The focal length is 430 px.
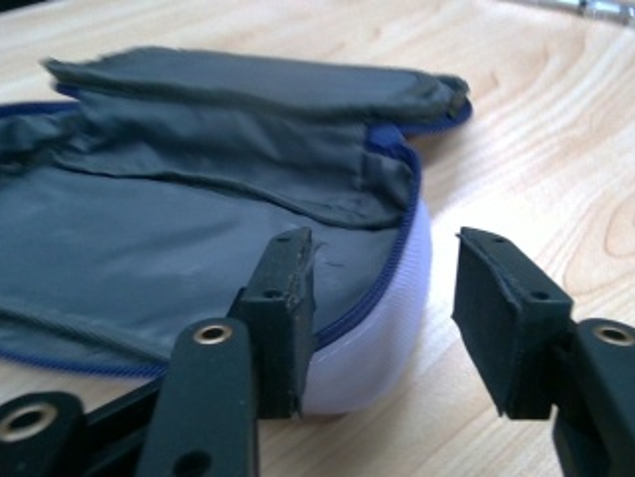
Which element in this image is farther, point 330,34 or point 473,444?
point 330,34

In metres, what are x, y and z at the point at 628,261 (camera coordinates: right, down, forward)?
(0.131, 0.010, 0.173)

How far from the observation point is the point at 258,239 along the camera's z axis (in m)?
0.198

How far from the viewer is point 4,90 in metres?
0.296

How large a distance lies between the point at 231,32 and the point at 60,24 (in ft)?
0.481

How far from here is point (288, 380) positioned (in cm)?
7.8

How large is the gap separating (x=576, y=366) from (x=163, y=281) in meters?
0.162

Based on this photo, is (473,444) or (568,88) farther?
(568,88)

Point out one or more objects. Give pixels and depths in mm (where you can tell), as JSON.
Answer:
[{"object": "case", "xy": [169, 199], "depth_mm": 218}, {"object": "pen", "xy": [606, 10]}]

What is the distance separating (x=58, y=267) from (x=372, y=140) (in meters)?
0.153

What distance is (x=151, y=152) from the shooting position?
23.2 centimetres

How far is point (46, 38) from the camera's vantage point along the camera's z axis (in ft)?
1.127

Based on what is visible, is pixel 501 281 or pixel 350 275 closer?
pixel 501 281

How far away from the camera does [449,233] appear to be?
190mm

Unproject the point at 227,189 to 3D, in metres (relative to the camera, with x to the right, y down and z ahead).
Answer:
(-0.045, -0.025, 0.221)

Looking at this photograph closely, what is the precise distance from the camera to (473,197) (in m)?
0.203

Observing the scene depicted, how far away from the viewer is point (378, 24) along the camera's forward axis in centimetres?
32.5

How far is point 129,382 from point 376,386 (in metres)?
0.087
